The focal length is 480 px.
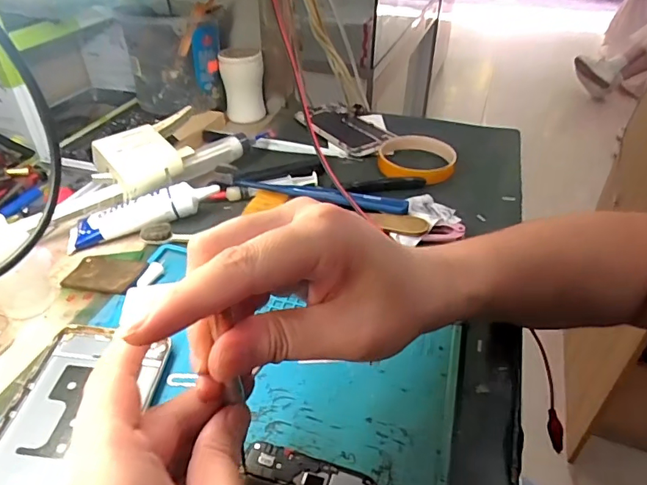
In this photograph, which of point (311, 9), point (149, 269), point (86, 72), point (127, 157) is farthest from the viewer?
point (86, 72)

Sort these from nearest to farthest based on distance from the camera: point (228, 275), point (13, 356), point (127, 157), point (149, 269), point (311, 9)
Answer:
point (228, 275) → point (13, 356) → point (149, 269) → point (127, 157) → point (311, 9)

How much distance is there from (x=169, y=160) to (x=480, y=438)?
13.67 inches

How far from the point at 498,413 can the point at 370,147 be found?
1.126ft

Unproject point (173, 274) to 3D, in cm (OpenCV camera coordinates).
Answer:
(-12.0, 2.5, 37.5)

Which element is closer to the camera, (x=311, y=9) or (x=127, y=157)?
(x=127, y=157)

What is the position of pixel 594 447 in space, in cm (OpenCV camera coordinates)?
(58.9, 44.8, 105.4)

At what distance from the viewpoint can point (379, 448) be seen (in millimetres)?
262

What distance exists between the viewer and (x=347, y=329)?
197mm

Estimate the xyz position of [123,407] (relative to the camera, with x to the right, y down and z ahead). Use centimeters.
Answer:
(-7.1, 5.8, 16.6)

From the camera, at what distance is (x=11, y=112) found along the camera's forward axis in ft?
1.579

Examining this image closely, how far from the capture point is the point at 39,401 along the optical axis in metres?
0.272

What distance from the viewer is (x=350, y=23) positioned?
114.3cm

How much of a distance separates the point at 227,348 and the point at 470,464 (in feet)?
0.518

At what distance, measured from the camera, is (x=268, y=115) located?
640 millimetres

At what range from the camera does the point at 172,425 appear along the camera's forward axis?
192 mm

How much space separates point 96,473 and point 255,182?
0.347 m

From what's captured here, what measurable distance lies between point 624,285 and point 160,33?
0.518 m

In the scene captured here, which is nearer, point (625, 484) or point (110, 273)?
point (110, 273)

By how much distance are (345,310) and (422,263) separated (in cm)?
5.0

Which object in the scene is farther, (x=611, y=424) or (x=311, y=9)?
(x=611, y=424)

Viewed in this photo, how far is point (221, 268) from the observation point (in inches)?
6.66

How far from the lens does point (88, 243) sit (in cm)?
40.2
